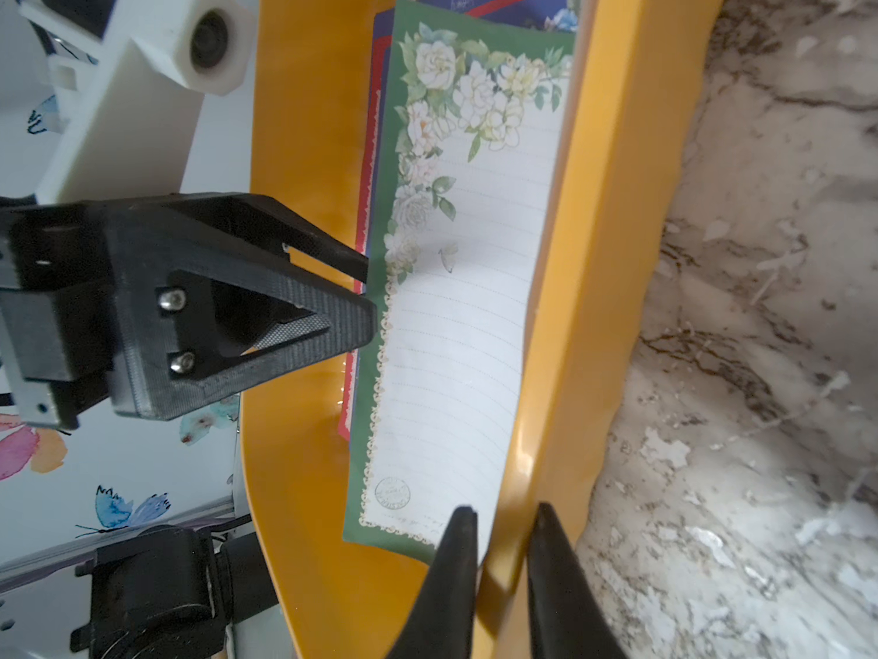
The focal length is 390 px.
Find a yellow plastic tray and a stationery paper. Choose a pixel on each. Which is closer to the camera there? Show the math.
Yellow plastic tray: at (347, 587), depth: about 21.5 cm
Stationery paper: at (476, 91), depth: about 14.4 cm
Comparison: 14.4 < 21.5
Closer to the camera: stationery paper
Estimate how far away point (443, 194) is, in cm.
15.2
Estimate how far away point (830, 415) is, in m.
0.101
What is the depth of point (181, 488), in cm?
59.1
